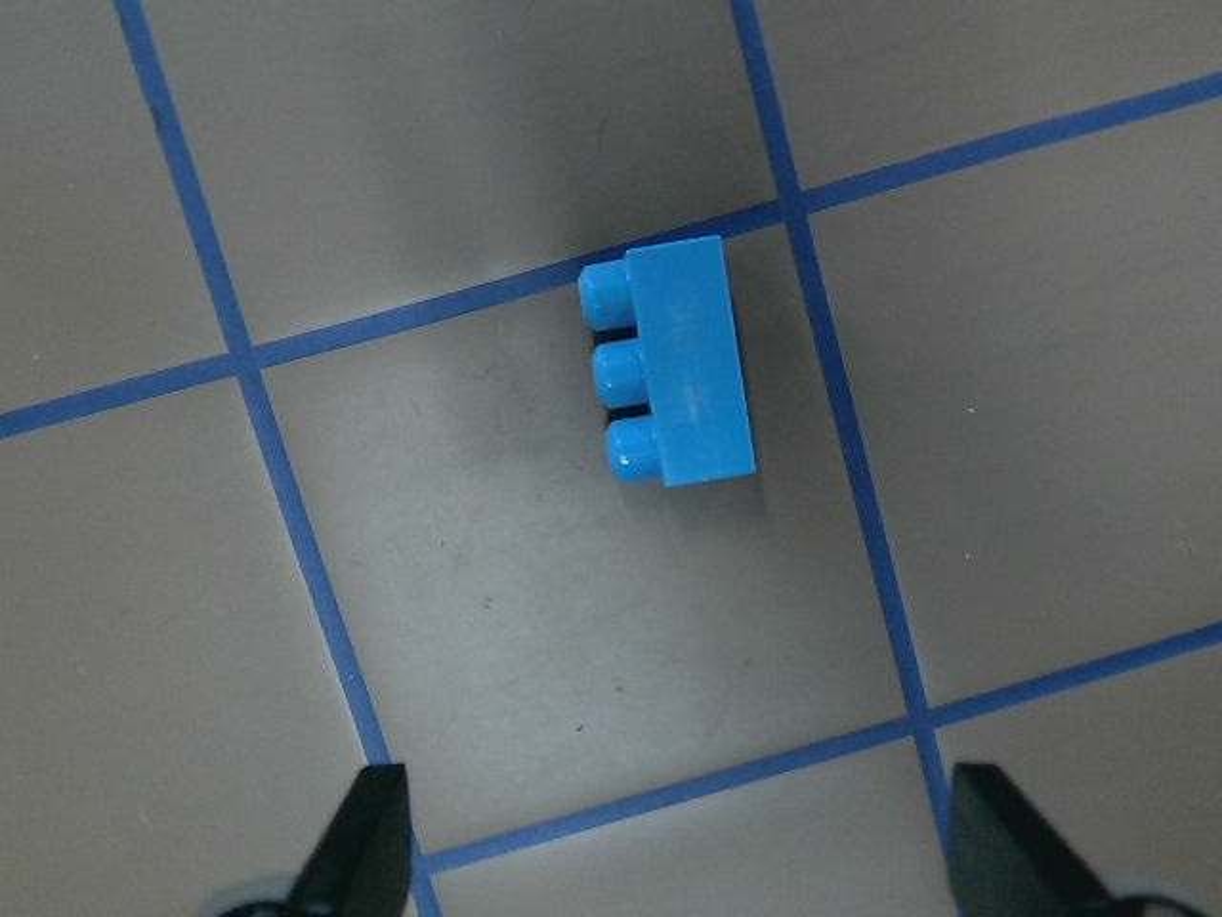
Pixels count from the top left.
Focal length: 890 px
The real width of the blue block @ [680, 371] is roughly 5.8 cm.
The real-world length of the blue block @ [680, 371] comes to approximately 9.5 cm.
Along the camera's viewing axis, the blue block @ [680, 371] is 35.1 cm out.
